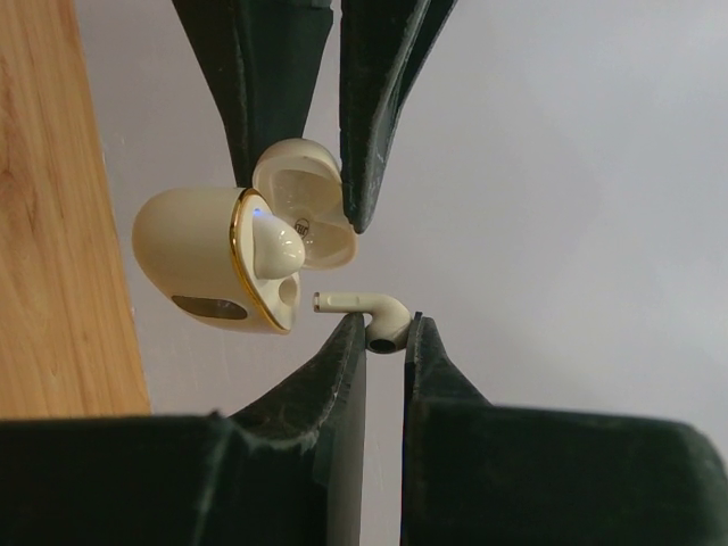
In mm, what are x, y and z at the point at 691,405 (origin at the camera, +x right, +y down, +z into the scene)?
(408, 165, 576)

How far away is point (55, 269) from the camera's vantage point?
40.2 cm

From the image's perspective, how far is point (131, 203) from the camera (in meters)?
0.520

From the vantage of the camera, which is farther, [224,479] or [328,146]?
[328,146]

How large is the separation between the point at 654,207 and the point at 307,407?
23.45 inches

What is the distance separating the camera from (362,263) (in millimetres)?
539

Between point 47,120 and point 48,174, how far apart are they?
4.8 centimetres

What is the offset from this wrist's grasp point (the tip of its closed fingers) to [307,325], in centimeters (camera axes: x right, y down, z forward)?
(-6.6, 4.1, 39.3)

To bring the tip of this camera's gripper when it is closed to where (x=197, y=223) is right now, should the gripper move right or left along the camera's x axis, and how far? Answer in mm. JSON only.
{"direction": "left", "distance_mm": 42}

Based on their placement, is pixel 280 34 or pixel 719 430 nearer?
pixel 280 34

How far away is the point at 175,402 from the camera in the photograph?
0.544 m

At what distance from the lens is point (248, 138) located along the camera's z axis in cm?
12.5

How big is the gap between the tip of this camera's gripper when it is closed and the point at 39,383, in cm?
32.5

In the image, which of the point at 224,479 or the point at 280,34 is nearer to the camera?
the point at 224,479

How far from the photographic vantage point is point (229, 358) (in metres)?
0.542

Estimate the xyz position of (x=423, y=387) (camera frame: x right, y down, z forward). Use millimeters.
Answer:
(11, 21, 88)

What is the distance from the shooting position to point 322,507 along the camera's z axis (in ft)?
0.192

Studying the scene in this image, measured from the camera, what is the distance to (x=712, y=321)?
1.861 ft

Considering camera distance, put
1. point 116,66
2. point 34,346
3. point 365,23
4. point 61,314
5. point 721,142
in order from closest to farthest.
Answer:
1. point 365,23
2. point 34,346
3. point 61,314
4. point 116,66
5. point 721,142

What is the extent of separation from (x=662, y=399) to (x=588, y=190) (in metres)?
0.276

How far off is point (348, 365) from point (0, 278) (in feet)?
1.100

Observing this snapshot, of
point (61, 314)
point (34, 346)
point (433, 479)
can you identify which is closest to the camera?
point (433, 479)

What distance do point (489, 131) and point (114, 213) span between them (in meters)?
0.407

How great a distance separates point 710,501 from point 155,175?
55.6cm

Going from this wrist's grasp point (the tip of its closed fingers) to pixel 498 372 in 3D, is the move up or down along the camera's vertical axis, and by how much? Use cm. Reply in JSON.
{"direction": "down", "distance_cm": 9.9}

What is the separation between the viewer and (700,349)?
22.44 inches

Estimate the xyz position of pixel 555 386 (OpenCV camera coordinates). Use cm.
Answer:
(22.8, 13.4, 56.4)
